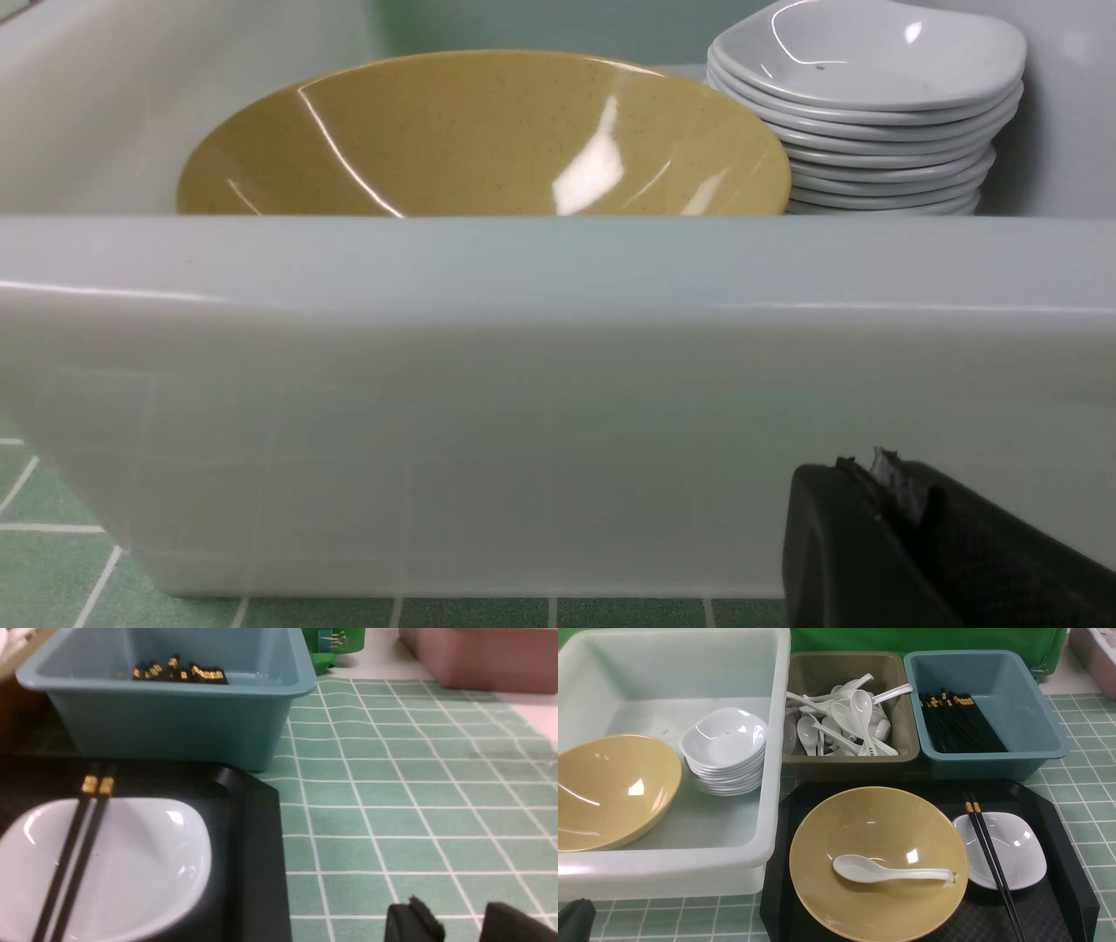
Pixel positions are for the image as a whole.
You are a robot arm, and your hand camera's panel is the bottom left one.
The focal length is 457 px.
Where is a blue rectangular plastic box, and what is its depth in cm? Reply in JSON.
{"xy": [175, 724], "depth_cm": 36.8}
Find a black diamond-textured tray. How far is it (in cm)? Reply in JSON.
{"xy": [258, 869], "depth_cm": 28.6}
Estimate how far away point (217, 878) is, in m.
0.310
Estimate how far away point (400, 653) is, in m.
0.710
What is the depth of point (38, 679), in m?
0.336
